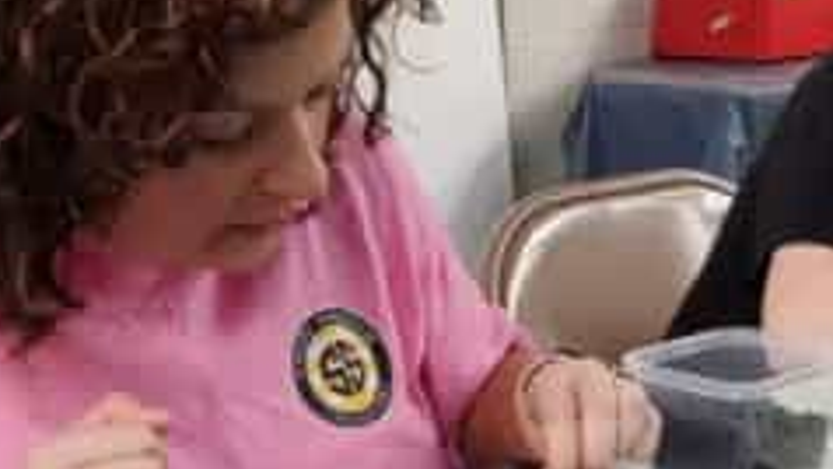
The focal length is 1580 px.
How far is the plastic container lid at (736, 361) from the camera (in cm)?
115.9
